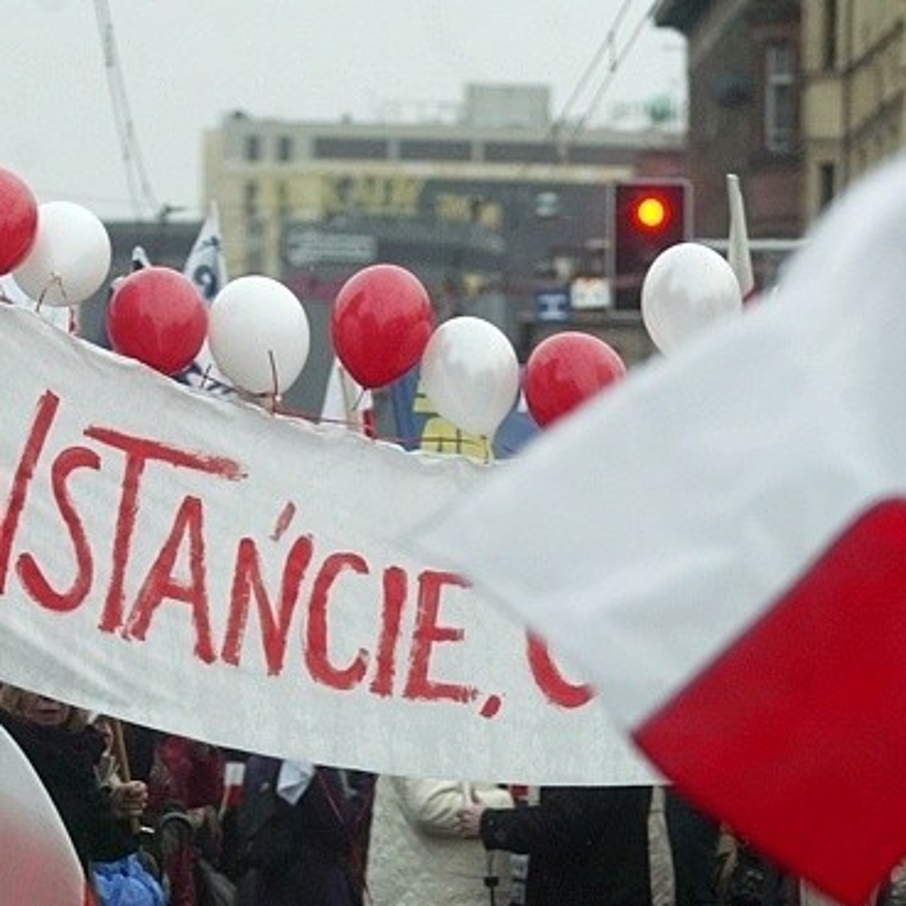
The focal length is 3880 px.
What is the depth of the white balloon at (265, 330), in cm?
1036.7
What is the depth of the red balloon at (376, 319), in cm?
1028.9
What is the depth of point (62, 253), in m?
10.367
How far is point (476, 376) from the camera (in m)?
10.328
